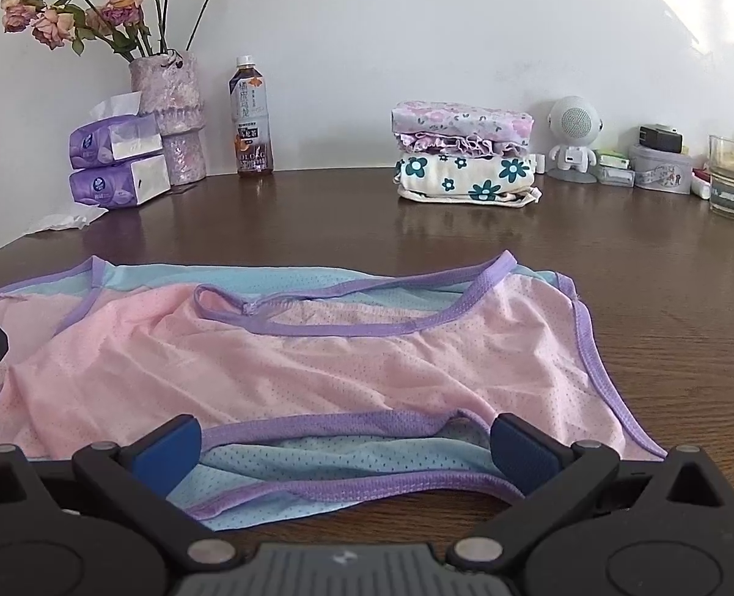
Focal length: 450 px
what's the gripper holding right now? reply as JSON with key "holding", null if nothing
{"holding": null}
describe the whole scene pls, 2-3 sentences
A pink and light blue garment with purple trim is spread out on a dark brown wooden table, in front of open black gripper jaws. Along the back are a vase of flowers, two purple tissue packs, a bottle with a dark drink, a stack of folded patterned fabric and a white astronaut-like figure. Small boxes and a clear glass sit at the right, with a plain white wall behind.
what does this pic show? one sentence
A gripper's view of a pink and blue garment with purple edging lying on a brown wooden table, with household items along the back.
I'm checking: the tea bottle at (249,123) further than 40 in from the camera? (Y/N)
N
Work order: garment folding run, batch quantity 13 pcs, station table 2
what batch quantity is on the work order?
13 pcs
